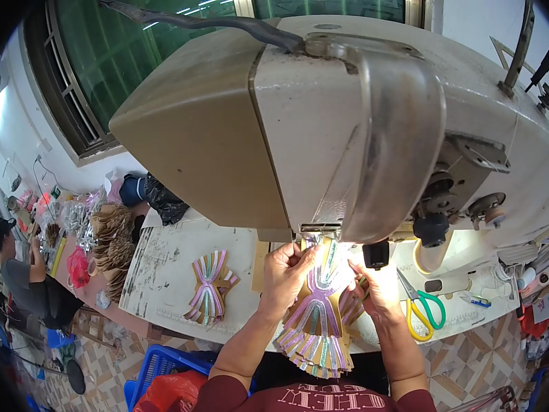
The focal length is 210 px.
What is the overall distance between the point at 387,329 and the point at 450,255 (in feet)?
0.602

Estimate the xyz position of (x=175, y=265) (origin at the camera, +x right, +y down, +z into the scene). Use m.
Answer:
(-0.266, 0.157, 0.502)

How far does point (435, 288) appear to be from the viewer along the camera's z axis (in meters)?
0.354

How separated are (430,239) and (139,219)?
864 mm

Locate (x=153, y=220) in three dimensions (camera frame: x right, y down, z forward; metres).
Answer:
(-0.390, 0.046, 0.599)

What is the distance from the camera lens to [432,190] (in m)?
0.076

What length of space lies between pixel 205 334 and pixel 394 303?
384 millimetres

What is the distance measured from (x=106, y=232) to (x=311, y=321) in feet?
2.490

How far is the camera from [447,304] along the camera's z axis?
319mm

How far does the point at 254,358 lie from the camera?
0.932 feet

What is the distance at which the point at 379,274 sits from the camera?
0.798 feet

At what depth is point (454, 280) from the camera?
1.132ft

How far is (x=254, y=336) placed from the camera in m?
0.268

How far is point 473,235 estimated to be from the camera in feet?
0.695

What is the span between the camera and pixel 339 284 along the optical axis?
259 mm

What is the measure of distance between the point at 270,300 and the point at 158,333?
523 millimetres

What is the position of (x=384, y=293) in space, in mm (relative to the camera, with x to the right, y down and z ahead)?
(145, 115, 233)
